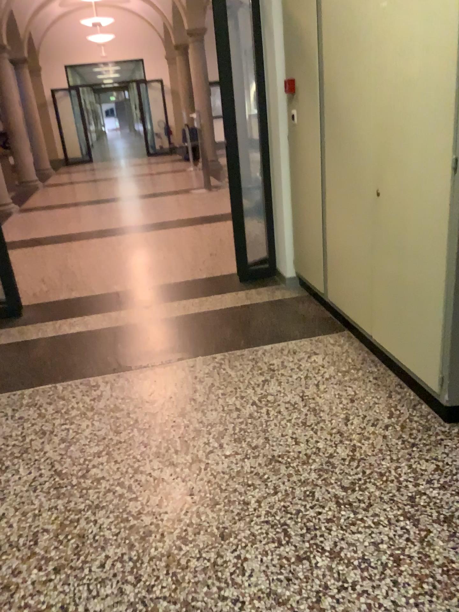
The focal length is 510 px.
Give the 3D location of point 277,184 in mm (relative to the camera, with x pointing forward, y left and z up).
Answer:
(3959, -379, 892)

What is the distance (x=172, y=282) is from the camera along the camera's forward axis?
438 centimetres

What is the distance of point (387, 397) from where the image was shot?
2.50 metres

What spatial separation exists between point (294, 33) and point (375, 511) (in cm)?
285

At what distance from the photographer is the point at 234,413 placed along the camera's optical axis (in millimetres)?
2516

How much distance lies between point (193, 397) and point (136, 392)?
0.33 m

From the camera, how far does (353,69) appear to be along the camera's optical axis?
252 cm

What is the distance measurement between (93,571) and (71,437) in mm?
820

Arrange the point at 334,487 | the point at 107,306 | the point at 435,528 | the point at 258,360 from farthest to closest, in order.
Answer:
the point at 107,306 > the point at 258,360 > the point at 334,487 > the point at 435,528

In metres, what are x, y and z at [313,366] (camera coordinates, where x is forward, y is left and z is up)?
(2.85, -0.47, -0.37)

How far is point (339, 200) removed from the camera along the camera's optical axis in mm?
2988

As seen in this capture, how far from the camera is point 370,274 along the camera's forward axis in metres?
2.74

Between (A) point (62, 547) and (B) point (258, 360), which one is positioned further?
(B) point (258, 360)

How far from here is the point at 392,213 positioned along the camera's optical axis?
2.39 metres

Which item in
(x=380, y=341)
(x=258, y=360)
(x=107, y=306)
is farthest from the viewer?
(x=107, y=306)

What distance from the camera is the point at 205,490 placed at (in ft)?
6.70

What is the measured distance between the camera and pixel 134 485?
2.11 meters

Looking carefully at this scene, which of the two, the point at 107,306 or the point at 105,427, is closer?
the point at 105,427

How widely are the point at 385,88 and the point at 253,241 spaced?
7.43 feet

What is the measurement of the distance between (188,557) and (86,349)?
72.8 inches

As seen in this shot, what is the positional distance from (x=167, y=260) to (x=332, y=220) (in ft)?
7.04

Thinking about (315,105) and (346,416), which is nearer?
(346,416)

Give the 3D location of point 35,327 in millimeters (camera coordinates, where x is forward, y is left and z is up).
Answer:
(3717, 1400, -205)
